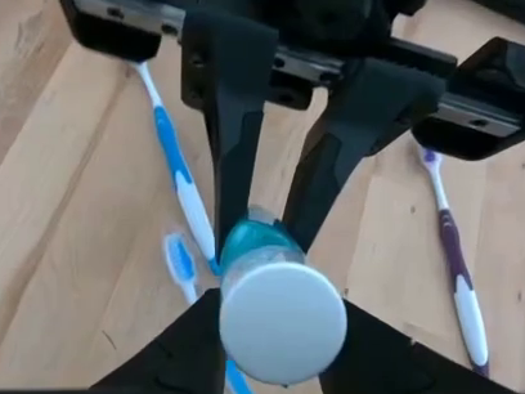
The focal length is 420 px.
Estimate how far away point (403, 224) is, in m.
0.30
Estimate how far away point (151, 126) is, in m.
0.28
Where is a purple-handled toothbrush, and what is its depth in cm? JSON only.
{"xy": [470, 316], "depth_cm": 28.4}
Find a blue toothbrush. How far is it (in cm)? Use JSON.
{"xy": [178, 256], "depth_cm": 25.5}
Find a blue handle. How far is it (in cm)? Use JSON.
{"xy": [166, 134], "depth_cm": 27.5}
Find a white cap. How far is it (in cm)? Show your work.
Position in the image: (283, 323)
Edge pixels: (220, 323), (346, 323)
Size in the image = 346 - 220 = 126 px
True size: about 2.1 cm
Depth = focal length * true size / size in the image = 420 * 2.1 / 126 = 7.0 cm
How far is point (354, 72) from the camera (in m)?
0.13
